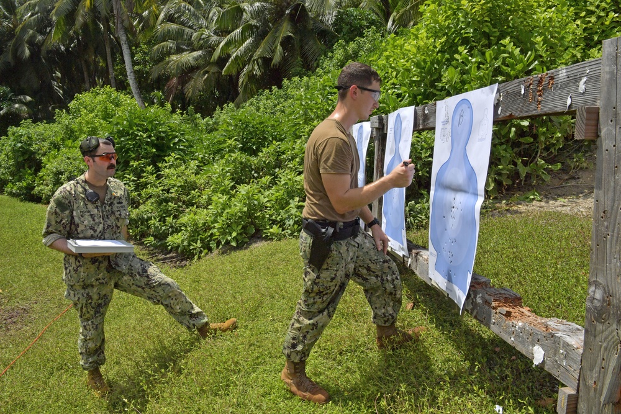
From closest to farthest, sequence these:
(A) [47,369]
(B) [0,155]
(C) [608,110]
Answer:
(C) [608,110] → (A) [47,369] → (B) [0,155]

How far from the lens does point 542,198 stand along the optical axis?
651 cm

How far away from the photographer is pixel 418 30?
7.55 m

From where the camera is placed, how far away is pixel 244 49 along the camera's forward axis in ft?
67.3

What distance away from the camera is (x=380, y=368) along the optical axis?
3369 millimetres

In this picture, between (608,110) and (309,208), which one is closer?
(608,110)

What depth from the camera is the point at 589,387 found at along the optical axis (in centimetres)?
200

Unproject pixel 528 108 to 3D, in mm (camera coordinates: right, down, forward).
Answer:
(1066, -479, 2338)

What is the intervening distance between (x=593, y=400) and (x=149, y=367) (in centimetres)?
335

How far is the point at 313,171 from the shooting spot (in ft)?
9.59

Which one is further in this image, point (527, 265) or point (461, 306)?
point (527, 265)

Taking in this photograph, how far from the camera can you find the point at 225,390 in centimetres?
349

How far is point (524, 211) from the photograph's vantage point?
20.2ft

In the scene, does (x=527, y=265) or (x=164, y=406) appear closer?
(x=164, y=406)

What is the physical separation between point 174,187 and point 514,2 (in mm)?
6636

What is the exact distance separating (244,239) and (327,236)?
5008mm

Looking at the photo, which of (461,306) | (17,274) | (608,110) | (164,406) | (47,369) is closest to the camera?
(608,110)

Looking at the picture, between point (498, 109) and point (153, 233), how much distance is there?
7334 millimetres

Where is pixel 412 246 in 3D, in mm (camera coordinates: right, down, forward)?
(865, 337, 4055)

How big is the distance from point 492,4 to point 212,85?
64.9ft

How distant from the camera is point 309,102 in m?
9.23

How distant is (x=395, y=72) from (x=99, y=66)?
3600 cm

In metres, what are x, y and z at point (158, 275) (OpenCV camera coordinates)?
(-1.28, 0.58, 4.02)
